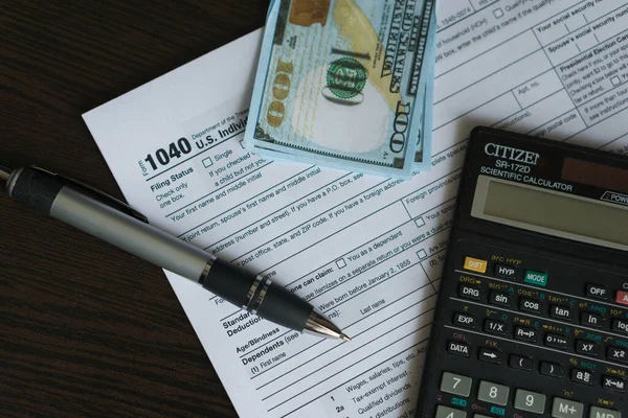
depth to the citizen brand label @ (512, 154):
0.344 m.
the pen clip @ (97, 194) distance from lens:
0.352 m.
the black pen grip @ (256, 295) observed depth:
0.341 m.
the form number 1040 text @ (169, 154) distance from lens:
0.356 m.
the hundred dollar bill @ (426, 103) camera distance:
0.356 m.
